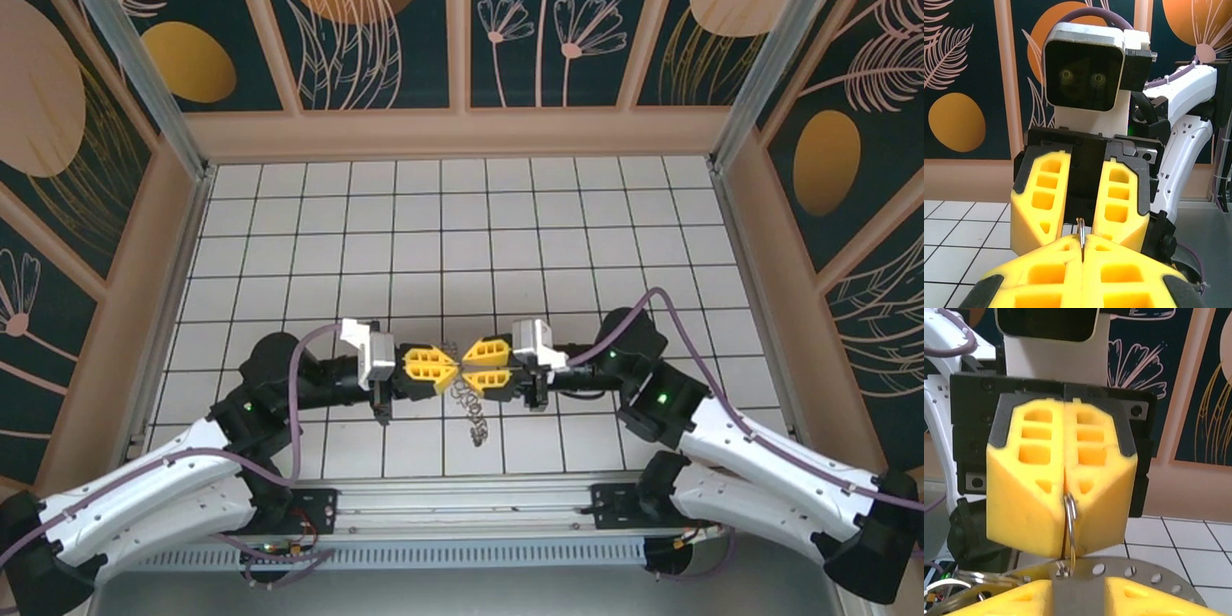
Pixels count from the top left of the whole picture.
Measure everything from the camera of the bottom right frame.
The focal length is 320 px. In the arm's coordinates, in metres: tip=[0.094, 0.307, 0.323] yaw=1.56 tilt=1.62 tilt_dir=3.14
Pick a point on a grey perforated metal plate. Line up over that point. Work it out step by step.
Grey perforated metal plate: at (1138, 573)
Spot straight below the gripper: (1078, 595)
Error right in the picture ≈ 0.019 m
Error up in the picture ≈ 0.010 m
Picture right, in the arm's axes = (cos(yaw), sin(yaw)) = (cos(1.56), sin(1.56)) = (0.011, 1.000)
Picture up, in the arm's axes = (-sin(yaw), cos(yaw)) = (-1.000, 0.011)
Move = error right × picture right + error up × picture up = 0.019 × (0.011, 1.000) + 0.010 × (-1.000, 0.011) = (-0.010, 0.019) m
Goal = tip + move = (0.094, 0.307) + (-0.010, 0.019) = (0.084, 0.326) m
Distance to move = √((-0.010)² + 0.019²) = 0.021 m
Already lined up (within 0.02 m)? 0.021 ≥ 0.02, so no
